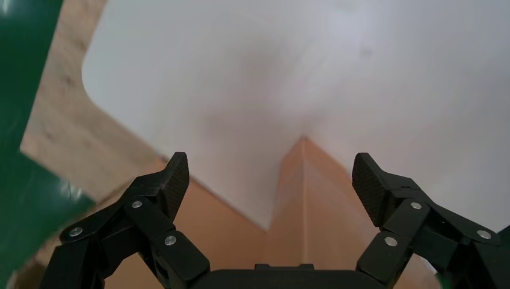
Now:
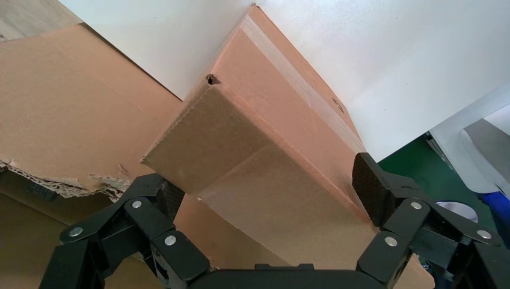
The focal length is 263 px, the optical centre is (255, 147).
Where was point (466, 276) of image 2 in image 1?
on the gripper
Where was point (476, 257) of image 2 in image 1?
on the gripper
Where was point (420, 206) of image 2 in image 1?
on the gripper
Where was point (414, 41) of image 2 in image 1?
[466, 150]
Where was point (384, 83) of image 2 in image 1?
[441, 187]
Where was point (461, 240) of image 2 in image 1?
on the gripper
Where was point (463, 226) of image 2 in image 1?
on the gripper
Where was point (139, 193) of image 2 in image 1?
on the gripper
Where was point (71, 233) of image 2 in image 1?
on the gripper
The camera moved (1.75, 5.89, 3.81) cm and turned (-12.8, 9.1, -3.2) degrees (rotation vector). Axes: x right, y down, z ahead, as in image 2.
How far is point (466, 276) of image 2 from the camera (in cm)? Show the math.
Same point in image 1: it moves with the camera, so can't triangulate
Estimated depth ≈ 8.8 cm
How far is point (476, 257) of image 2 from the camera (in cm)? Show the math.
Same point in image 1: it moves with the camera, so can't triangulate
Estimated depth ≈ 8.3 cm
